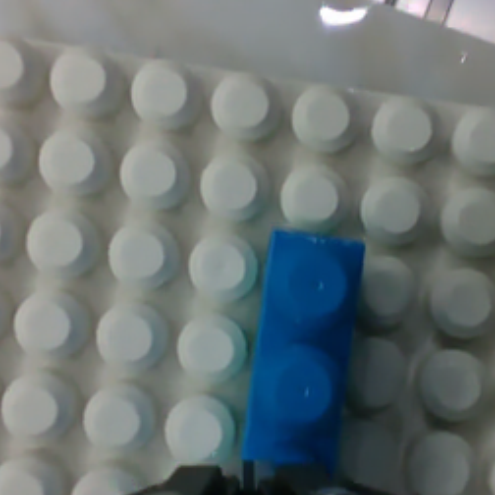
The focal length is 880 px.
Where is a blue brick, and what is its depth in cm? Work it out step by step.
Location: (313, 270)
Endpoints: (255, 344), (348, 357)
Size in the image = √((348 − 255)² + (357 − 344)²) = 94 px
Real size ≈ 3.0 cm
Distance from the camera = focal length × real size ÷ size in the image = 880 × 3.0 ÷ 94 = 28.1 cm
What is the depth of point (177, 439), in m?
0.340
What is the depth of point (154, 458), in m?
0.342
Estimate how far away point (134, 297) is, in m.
0.348
